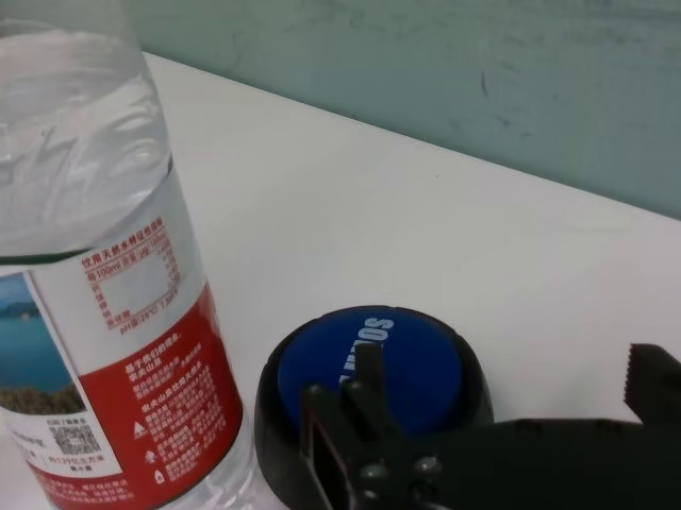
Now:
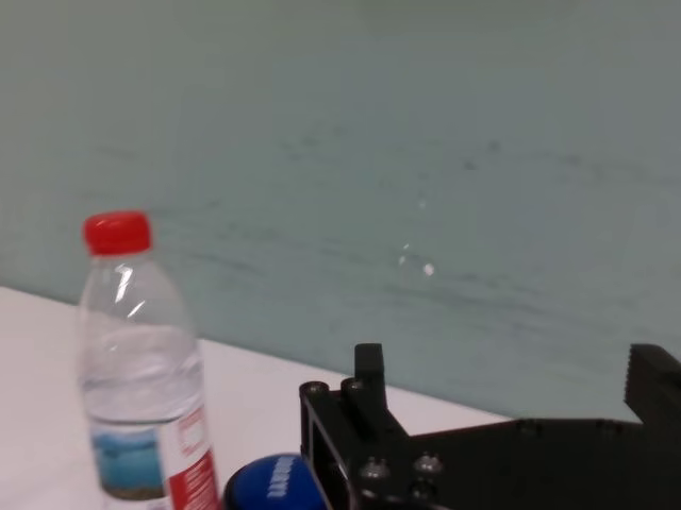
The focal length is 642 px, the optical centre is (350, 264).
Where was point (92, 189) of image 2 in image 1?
out of view
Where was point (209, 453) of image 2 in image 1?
[192, 319]
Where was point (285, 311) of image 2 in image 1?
[407, 62]
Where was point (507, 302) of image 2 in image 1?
out of view
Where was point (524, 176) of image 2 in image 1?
out of view
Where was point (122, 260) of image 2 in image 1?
out of view
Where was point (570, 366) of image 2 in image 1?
out of view
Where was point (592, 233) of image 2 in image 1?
out of view
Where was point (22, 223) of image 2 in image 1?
out of view
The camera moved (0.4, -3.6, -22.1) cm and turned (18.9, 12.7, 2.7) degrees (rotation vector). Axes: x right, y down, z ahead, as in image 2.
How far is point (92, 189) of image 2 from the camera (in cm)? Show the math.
Same point in image 1: out of view, so can't triangulate
Depth by eye: about 78.7 cm
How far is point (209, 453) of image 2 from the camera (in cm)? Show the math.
Same point in image 1: (192, 319)
Lens distortion: small
With the camera's turn undone = (192, 319) rotated by (-18.9, -12.7, -2.7) degrees = (13, 577)
Disparity in x = 13 - 209 = -196 px
Pixels from centre = 13 - 350 = -337 px
Depth = (focal length * move right - pixels from centre * move ahead) / disparity = (642 * 0.4 - (-337) * (-22.1)) / (-196) = (256.8 - 7447.7) / (-196) = -7190.9 / (-196) = 36.7 cm
